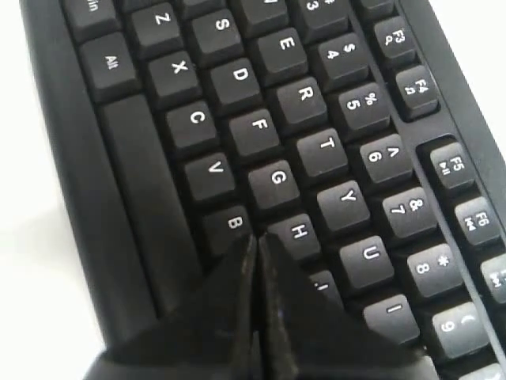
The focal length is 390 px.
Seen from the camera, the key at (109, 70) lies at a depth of 134 mm.
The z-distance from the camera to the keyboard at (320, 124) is 133 mm.
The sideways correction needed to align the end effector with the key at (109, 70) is 50 mm left.
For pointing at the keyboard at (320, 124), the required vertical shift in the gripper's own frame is up.
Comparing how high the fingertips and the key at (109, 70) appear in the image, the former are lower.
